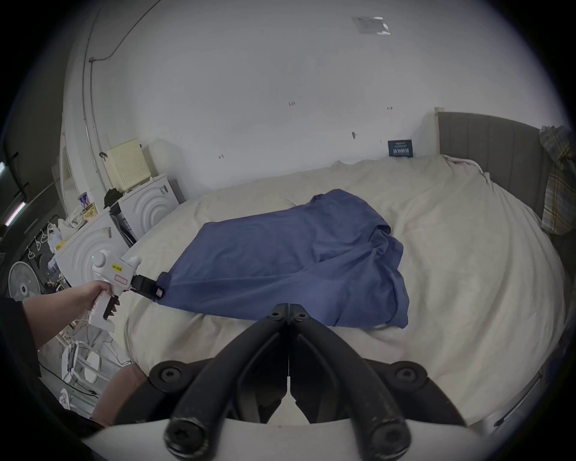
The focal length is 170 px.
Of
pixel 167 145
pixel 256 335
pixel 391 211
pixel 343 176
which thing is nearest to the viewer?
pixel 256 335

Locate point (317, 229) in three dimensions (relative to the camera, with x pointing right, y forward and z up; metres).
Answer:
(0.074, 0.417, 0.003)

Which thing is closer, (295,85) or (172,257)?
(172,257)

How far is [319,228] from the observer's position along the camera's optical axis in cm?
42.0

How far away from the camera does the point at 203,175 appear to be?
1347 mm

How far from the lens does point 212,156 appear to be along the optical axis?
1.224 meters

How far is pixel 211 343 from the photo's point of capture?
0.238 m

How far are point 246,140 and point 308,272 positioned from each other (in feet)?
3.702

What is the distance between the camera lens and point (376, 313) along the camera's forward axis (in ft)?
0.683

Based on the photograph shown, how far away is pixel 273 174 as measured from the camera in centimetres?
120.5

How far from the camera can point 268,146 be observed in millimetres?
1094

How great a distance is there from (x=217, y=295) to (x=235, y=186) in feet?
3.244

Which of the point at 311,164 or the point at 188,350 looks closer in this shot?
the point at 188,350

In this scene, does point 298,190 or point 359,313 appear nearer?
point 359,313

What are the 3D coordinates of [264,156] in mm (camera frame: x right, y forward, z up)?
(-171, 1143, 531)

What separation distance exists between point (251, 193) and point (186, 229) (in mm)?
389

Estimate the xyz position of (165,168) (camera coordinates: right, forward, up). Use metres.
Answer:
(-1.256, 1.387, 0.638)

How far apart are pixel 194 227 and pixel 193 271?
353 millimetres

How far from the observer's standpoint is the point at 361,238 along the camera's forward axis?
0.339 meters

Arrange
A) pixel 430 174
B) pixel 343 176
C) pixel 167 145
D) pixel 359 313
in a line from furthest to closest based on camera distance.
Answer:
1. pixel 167 145
2. pixel 343 176
3. pixel 430 174
4. pixel 359 313

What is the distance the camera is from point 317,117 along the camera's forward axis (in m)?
0.915

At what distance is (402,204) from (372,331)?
365mm

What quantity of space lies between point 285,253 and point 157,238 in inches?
32.18
